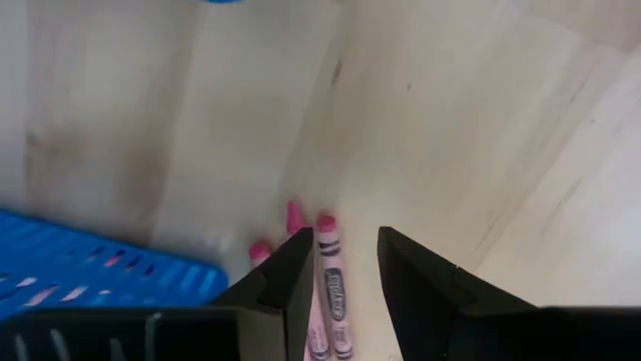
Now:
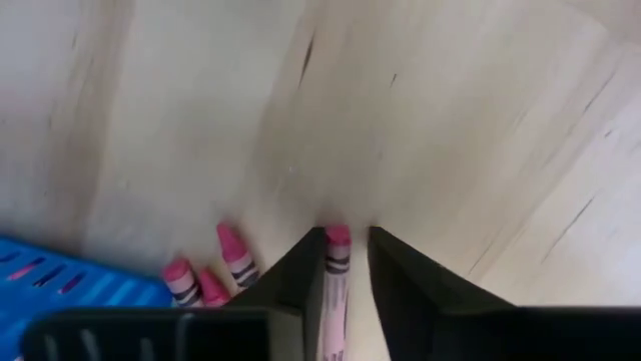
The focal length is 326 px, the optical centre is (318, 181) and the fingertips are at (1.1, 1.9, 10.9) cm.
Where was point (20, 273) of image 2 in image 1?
[111, 261]
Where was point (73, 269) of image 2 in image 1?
[148, 258]
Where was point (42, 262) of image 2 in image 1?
[124, 253]
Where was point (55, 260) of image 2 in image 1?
[133, 251]
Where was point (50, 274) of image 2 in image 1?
[132, 262]
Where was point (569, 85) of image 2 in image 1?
[555, 83]
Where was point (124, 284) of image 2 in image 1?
[190, 269]
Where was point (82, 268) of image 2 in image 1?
[155, 257]
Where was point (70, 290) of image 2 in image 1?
[151, 274]
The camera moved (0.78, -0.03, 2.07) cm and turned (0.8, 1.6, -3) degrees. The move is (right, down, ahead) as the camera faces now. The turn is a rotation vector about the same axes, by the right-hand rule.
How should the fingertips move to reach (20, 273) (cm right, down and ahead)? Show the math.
In image 1: (111, 261)
Lens distortion: small
With the camera's turn undone = (111, 261) rotated by (-0.8, -1.6, 3) degrees = (93, 256)
Shift in x = 93 - 20 = 73 px
Pixels from centre = 93 - 318 = -225 px
Depth = (focal length · move right - pixels from centre · move ahead) / shift = (326 · 0.78 - (-225) · 2.07) / 73 = (254.28 - (-465.75)) / 73 = 720.03 / 73 = 9.9 cm
Right of the camera = (x - centre x) · depth / focal length = (20 - 318) · 9.9 / 326 = -9.0 cm
Down from the camera = (y - centre y) · depth / focal length = (273 - 181) · 9.9 / 326 = 2.8 cm
Offset = (right, down, depth) - fingertips = (-9.0, 2.8, 9.9) - (1.1, 1.9, 10.9) = (-10.1, 0.9, -1.0) cm
Would the fingertips close on that exact spot? no
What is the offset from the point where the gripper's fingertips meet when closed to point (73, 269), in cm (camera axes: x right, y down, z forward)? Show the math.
In image 1: (148, 258)
Lens distortion: small
With the camera's turn undone = (148, 258) rotated by (-0.8, -1.6, 3) degrees = (132, 255)
Shift in x = 132 - 73 = 59 px
Pixels from centre = 132 - 318 = -186 px
Depth = (focal length · move right - pixels from centre · move ahead) / shift = (326 · 0.78 - (-186) · 2.07) / 59 = (254.28 - (-385.02)) / 59 = 639.3 / 59 = 10.8 cm
Right of the camera = (x - centre x) · depth / focal length = (73 - 318) · 10.8 / 326 = -8.1 cm
Down from the camera = (y - centre y) · depth / focal length = (269 - 181) · 10.8 / 326 = 2.9 cm
Offset = (right, down, depth) - fingertips = (-8.1, 2.9, 10.8) - (1.1, 1.9, 10.9) = (-9.2, 1.0, -0.1) cm
Would the fingertips close on that exact spot? no
